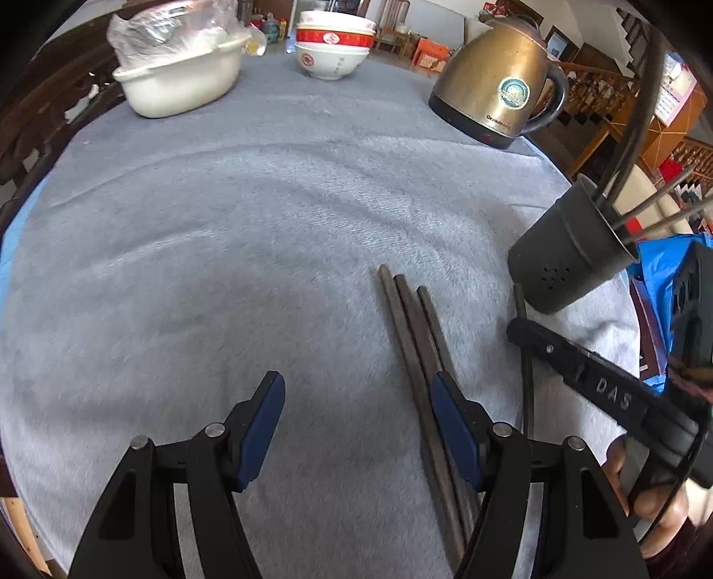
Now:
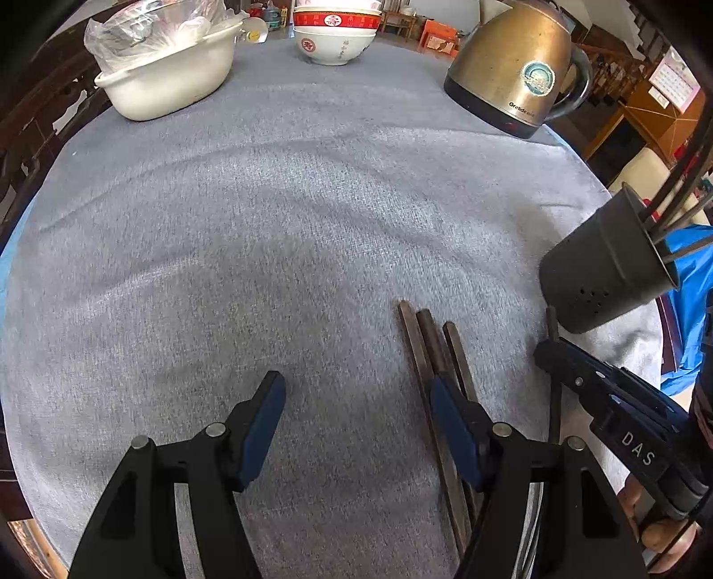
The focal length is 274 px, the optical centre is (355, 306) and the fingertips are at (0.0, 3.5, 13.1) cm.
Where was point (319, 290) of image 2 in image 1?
[312, 258]
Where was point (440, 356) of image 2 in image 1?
[414, 315]
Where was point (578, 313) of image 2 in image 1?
[545, 292]
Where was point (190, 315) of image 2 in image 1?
[198, 273]
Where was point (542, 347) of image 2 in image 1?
[513, 325]
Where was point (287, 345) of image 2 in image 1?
[283, 300]
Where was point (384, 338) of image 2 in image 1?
[366, 300]
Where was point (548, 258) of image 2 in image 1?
[516, 246]
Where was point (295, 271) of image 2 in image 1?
[291, 243]
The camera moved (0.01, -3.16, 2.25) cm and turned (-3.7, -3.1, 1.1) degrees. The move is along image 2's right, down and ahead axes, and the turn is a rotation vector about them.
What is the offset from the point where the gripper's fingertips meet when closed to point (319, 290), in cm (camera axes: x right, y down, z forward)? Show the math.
In image 1: (312, 258)
Lens distortion: small
Corrected for the turn = (312, 258) rotated by (3.7, 3.1, -1.1) degrees = (326, 241)
Shift in y = 241 - 290 = -49 px
Pixels from centre = 241 - 306 = -65 px
Depth = (focal length * move down - pixels from centre * move ahead) / shift = (274 * (-3.16) - (-65) * 2.25) / (-49) = (-865.84 - (-146.25)) / (-49) = -719.59 / (-49) = 14.7 cm
Right of the camera = (x - centre x) * depth / focal length = (319 - 355) * 14.7 / 274 = -1.9 cm
Down from the camera = (y - centre y) * depth / focal length = (290 - 306) * 14.7 / 274 = -0.9 cm
From the fingertips = (right, down, depth) - fingertips = (-1.9, -0.9, 14.7) - (0.0, 3.5, 13.1) = (-1.9, -4.4, 1.6) cm
Between the fingers? no
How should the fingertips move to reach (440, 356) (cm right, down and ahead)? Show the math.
In image 1: (414, 315)
Lens distortion: small
Corrected for the turn = (414, 315) rotated by (3.7, 3.1, -1.1) degrees = (430, 296)
Shift in y = 296 - 356 = -60 px
Pixels from centre = 296 - 306 = -10 px
Depth = (focal length * move down - pixels from centre * move ahead) / shift = (274 * (-3.16) - (-10) * 2.25) / (-60) = (-865.84 - (-22.5)) / (-60) = -843.34 / (-60) = 14.1 cm
Right of the camera ≈ 4.5 cm
Down from the camera ≈ 2.7 cm
From the fingertips = (right, down, depth) - fingertips = (4.5, 2.7, 14.1) - (0.0, 3.5, 13.1) = (4.5, -0.8, 1.0) cm
Between the fingers? maybe
